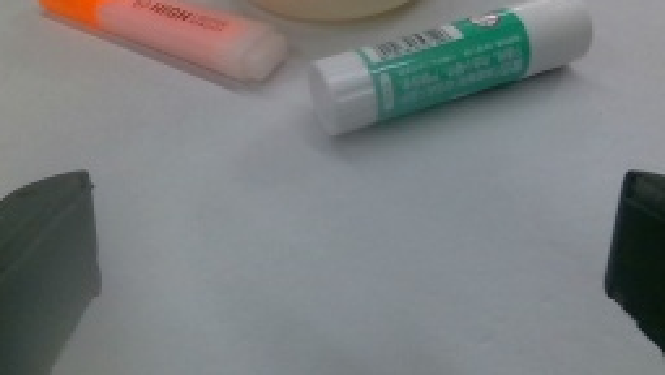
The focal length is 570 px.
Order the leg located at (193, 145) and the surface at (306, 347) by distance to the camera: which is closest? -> I can't find the leg in this picture.
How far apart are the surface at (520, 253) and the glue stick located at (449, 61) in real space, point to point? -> 6.4 cm
